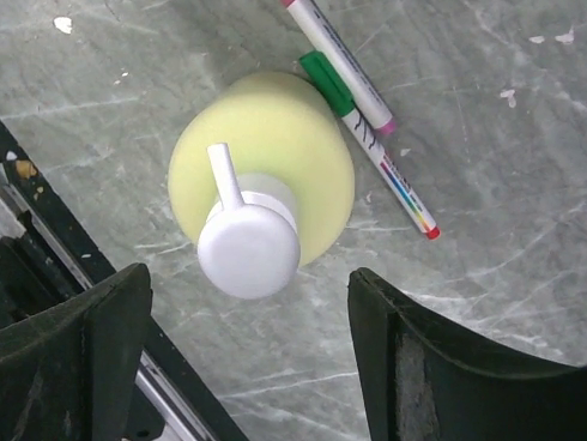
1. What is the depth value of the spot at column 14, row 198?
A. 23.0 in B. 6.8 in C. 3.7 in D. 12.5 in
D
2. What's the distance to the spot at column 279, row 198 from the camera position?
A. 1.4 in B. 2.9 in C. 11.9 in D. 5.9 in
D
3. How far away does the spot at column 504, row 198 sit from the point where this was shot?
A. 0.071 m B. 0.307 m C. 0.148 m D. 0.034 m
B
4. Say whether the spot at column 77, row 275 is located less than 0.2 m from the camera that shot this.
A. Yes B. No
B
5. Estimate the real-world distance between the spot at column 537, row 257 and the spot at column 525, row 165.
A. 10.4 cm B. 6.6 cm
B
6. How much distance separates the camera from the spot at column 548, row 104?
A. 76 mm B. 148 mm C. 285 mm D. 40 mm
C
